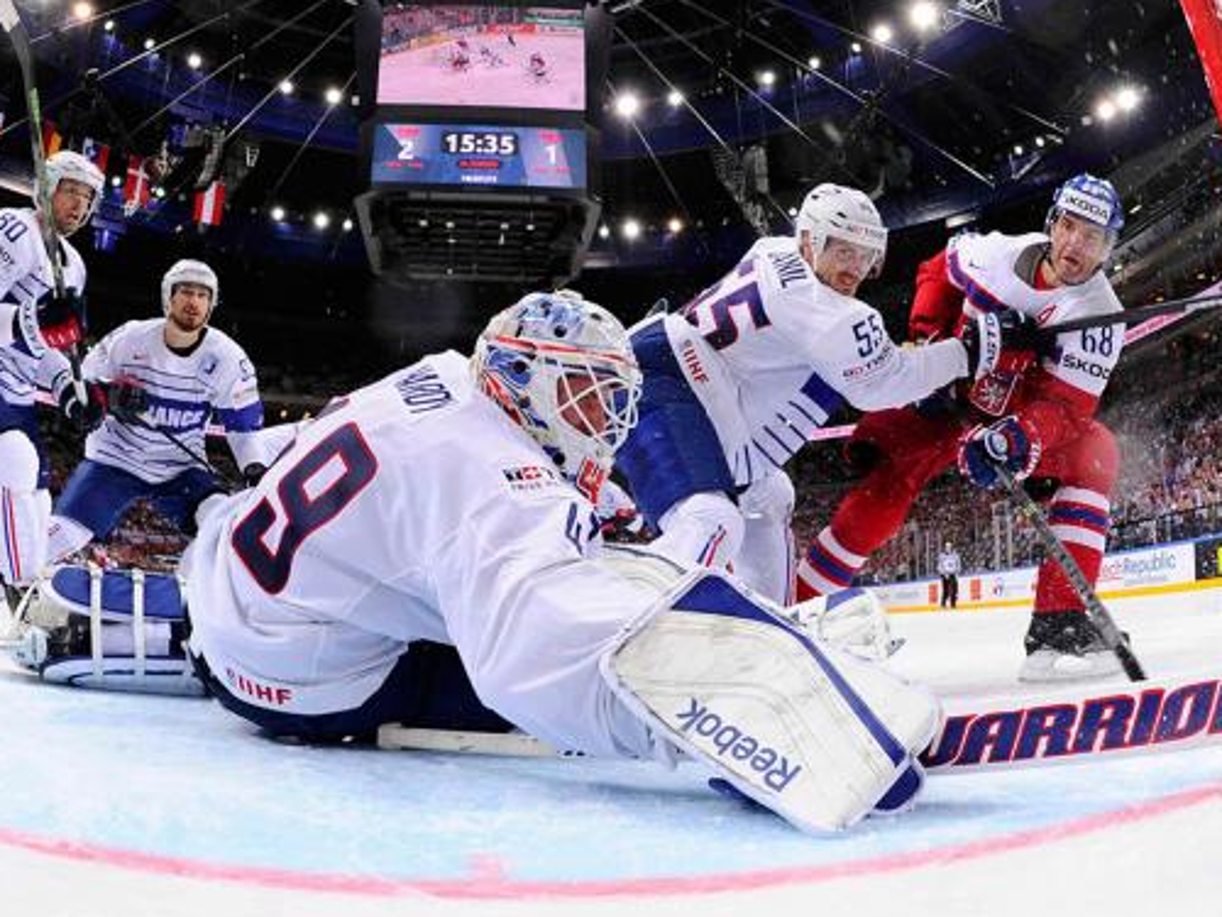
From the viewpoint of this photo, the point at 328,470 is 2.181 meters away.
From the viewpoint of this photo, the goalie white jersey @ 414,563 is 2.112 meters away.
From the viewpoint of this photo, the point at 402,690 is 2.445 meters away.
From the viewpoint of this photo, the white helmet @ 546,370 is 2.141 meters away.
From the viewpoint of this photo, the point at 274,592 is 2.272 meters away.
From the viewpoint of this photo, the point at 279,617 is 2.313 meters away.
